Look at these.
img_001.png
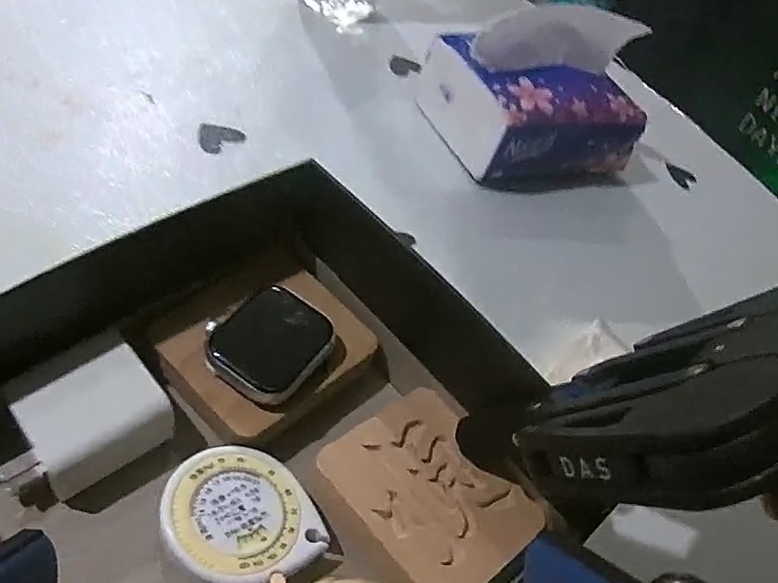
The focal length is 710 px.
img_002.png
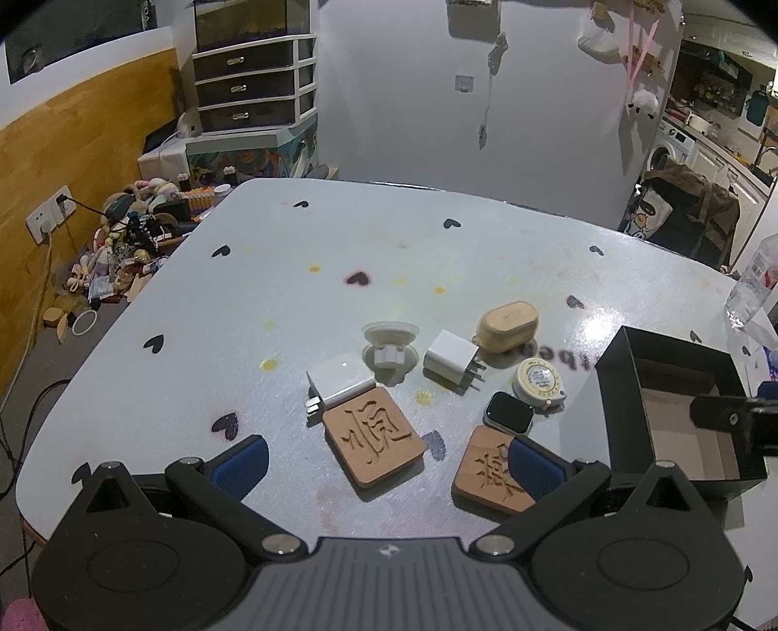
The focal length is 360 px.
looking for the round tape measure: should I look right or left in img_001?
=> Left.
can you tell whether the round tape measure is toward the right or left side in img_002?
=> Right.
